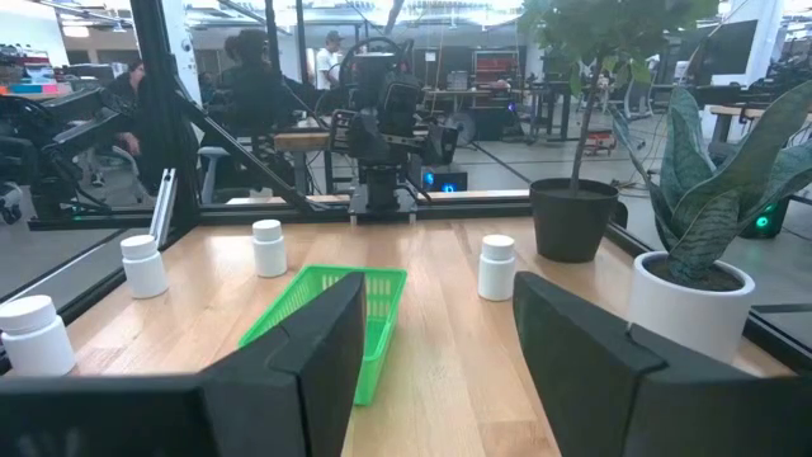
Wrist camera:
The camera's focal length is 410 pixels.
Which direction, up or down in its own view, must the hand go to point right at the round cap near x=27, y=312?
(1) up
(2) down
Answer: 2
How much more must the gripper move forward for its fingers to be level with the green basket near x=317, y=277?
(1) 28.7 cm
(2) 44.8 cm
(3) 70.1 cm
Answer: 1
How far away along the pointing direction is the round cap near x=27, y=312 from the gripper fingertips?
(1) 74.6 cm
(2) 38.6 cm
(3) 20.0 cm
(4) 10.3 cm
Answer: 3
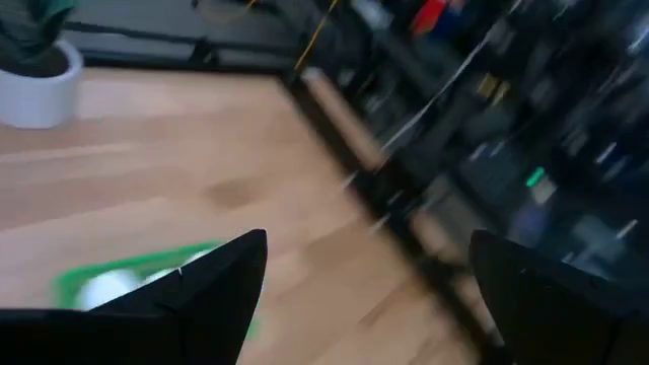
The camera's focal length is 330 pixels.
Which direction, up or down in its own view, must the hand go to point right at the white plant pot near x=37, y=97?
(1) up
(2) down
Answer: 1
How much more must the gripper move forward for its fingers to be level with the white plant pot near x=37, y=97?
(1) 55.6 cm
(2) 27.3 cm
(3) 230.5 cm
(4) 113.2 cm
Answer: 2
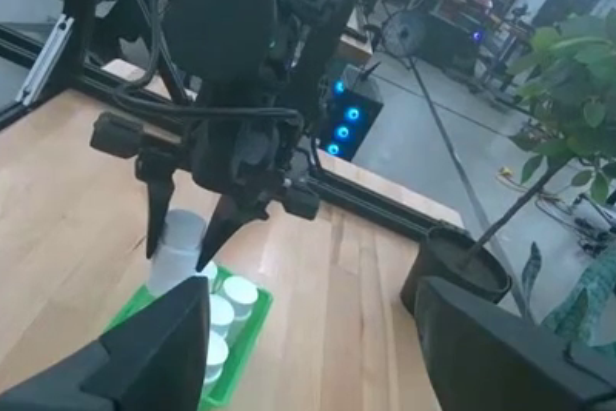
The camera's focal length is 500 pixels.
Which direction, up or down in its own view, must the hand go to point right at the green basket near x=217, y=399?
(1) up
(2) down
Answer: 2
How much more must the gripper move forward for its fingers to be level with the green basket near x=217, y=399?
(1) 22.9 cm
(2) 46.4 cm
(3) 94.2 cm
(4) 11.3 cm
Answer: 1
